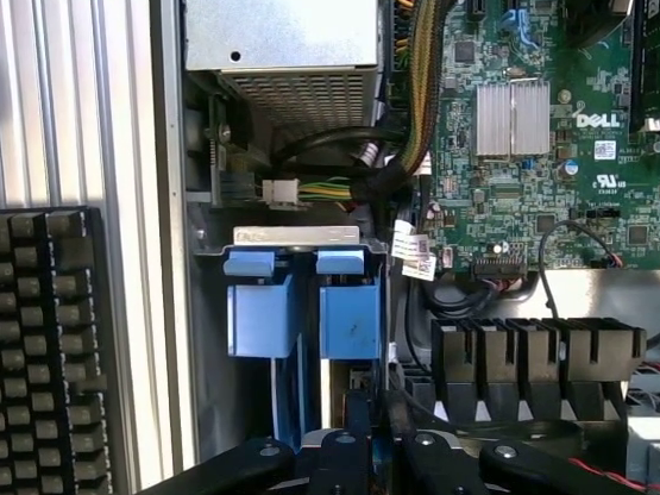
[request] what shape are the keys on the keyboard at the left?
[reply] roughly square
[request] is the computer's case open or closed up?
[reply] open, with the insides showing
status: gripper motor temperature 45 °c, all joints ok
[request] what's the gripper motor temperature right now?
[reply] the gripper motor is at 45 °c.
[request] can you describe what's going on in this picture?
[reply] an opened computer chassis is seen from above, with a green circuit board at the upper right, a metal box with a vented side at the top and two blue plastic pieces near the middle. bundles of cables run between the parts, and part of a dark keyboard shows at the left. a black gripper reaches in from the bottom edge.
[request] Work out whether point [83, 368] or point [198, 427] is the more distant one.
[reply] point [83, 368]
